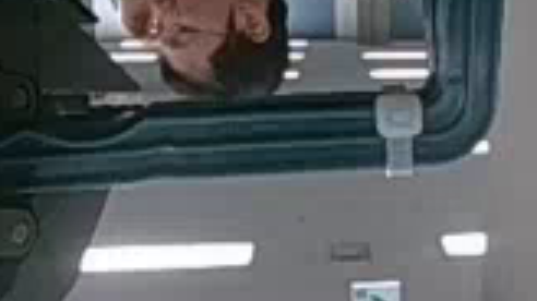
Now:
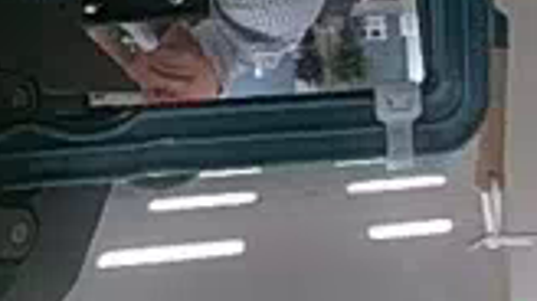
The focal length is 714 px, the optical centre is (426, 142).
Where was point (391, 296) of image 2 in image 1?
[421, 213]
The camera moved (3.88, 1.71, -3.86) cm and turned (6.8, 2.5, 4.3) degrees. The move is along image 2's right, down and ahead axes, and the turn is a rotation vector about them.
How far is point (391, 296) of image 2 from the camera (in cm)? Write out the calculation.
In image 1: (421, 213)
Lens distortion: small
Corrected for the turn = (421, 213) rotated by (-6.8, -2.5, -4.3) degrees = (398, 301)
Parallax in x = 398 - 391 = 7 px, too small to triangulate
Estimated depth: about 345.1 cm
